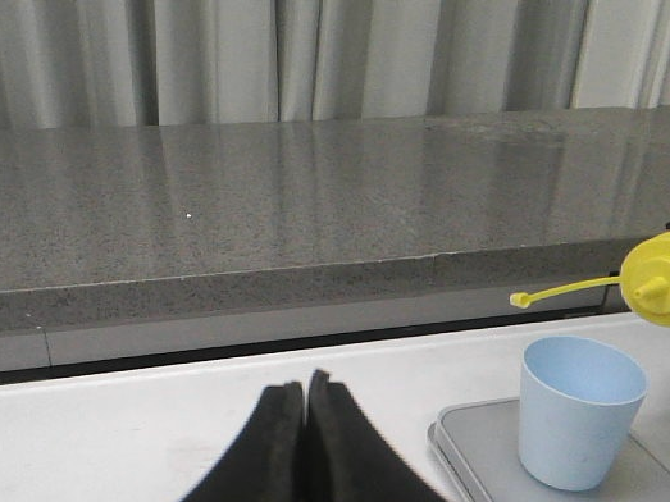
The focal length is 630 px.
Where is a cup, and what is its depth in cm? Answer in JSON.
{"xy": [579, 409], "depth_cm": 37.4}
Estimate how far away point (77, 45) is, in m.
1.079
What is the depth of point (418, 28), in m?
1.164
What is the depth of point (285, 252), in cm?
61.9
